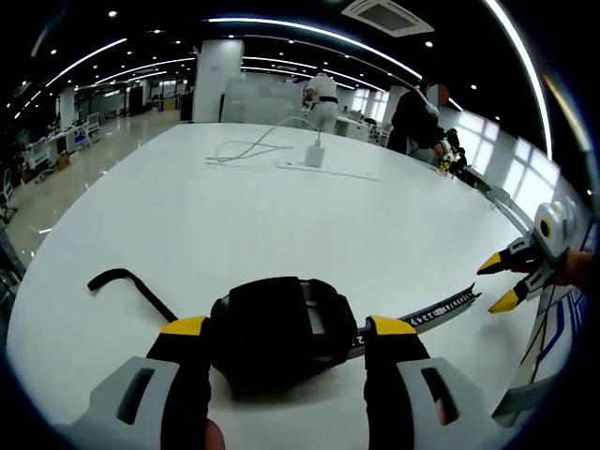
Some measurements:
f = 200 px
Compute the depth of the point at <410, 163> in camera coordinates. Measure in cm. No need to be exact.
92 cm.
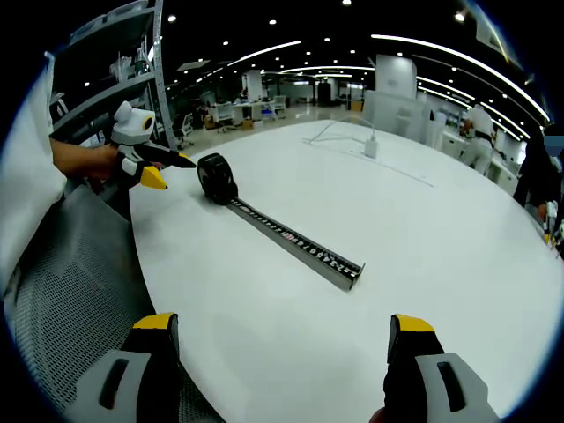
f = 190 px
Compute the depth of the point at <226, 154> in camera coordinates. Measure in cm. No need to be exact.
55 cm.
